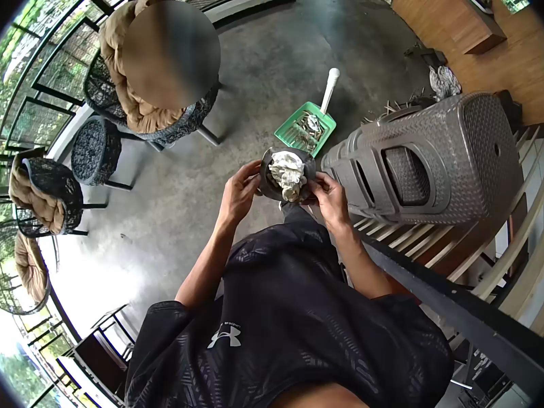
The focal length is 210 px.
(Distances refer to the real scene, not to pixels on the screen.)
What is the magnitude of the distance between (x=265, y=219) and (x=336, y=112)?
0.85 m

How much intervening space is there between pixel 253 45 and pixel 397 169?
4.969 ft

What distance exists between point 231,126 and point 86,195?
1512 mm

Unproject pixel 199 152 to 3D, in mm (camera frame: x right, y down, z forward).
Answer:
(-545, -385, 1480)

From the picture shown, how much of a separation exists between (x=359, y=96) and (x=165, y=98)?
4.097 feet

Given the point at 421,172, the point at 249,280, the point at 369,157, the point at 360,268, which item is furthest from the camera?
the point at 369,157

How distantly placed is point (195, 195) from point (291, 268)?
3.908 feet

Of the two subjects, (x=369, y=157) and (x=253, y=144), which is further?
(x=253, y=144)

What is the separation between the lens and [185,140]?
1.38m

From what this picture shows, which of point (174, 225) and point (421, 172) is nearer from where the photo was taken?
point (421, 172)

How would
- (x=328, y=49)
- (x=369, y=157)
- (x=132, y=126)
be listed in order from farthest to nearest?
1. (x=328, y=49)
2. (x=132, y=126)
3. (x=369, y=157)

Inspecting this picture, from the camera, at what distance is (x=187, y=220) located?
1391 millimetres

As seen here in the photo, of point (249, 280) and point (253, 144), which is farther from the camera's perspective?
point (253, 144)

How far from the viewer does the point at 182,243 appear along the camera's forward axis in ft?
4.60

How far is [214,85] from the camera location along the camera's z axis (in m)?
0.88

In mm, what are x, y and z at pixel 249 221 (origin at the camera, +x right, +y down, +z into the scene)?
(-149, 118, 1395)

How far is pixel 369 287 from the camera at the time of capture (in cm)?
35.8

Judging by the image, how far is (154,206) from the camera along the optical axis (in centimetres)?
143.0

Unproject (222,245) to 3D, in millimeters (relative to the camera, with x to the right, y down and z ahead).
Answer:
(-87, 73, 360)

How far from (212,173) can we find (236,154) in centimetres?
19.7

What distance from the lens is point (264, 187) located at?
43.0cm

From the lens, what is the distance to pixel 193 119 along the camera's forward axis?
966 millimetres

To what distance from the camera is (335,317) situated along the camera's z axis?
0.22m
